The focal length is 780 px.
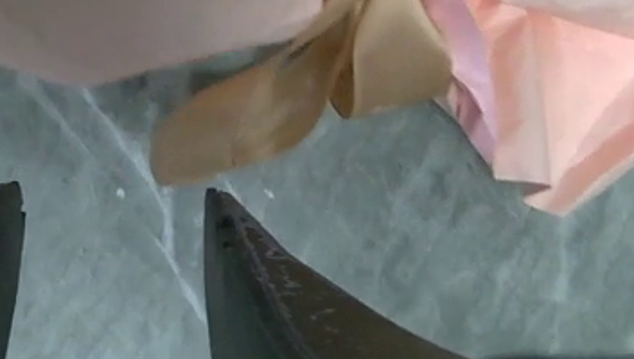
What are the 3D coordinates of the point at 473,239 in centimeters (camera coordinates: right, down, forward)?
(5.3, 2.1, 29.6)

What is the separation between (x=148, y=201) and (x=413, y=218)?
94mm

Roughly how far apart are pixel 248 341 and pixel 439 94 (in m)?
0.150

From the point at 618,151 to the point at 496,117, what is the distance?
0.060 metres

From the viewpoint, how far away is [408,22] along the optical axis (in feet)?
0.674

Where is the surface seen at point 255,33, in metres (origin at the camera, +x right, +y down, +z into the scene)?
(-0.012, -0.030, 0.156)

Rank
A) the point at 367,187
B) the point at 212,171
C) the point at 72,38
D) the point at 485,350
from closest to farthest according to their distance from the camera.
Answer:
1. the point at 72,38
2. the point at 212,171
3. the point at 367,187
4. the point at 485,350

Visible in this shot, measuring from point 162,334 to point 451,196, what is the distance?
0.112 meters

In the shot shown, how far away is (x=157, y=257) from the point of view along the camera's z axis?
25.7 cm

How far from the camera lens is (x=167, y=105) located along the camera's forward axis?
248 mm

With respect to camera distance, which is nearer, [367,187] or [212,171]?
[212,171]

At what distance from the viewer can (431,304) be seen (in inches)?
11.67

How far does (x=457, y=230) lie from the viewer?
0.294 metres

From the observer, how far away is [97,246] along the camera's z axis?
250 millimetres

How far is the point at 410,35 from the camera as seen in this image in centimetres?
20.8

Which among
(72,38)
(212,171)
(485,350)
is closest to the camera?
(72,38)

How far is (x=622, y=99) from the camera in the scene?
0.899 feet

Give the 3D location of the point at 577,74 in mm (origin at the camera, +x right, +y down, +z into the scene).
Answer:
(78, -33, 260)

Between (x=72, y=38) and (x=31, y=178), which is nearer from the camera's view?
(x=72, y=38)

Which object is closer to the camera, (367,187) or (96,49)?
(96,49)

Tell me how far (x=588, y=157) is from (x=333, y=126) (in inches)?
3.18

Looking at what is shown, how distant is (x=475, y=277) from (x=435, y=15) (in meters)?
0.122

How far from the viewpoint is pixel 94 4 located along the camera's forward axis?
0.114 metres
